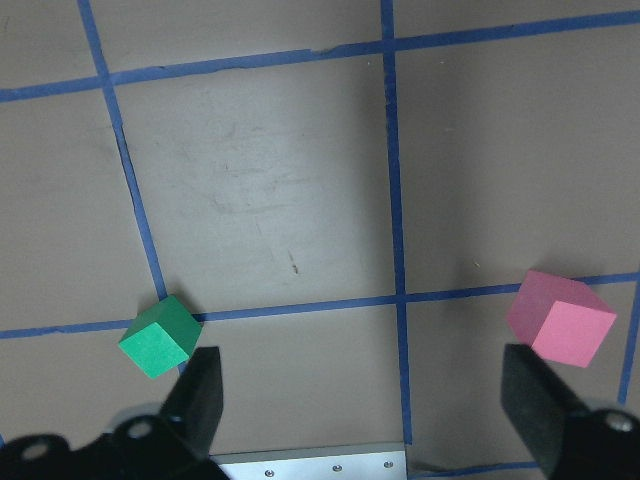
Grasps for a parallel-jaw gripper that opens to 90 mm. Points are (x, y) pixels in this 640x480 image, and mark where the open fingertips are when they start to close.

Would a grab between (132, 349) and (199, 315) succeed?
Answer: Yes

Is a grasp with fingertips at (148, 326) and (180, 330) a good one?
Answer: No

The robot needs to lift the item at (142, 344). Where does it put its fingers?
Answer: [[119, 323], [209, 333]]

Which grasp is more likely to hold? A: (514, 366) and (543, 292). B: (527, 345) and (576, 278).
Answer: B

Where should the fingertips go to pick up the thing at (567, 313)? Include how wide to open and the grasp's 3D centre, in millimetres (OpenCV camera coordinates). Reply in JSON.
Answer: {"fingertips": [[535, 344], [591, 284]], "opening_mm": 77, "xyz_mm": [223, 73, 444]}

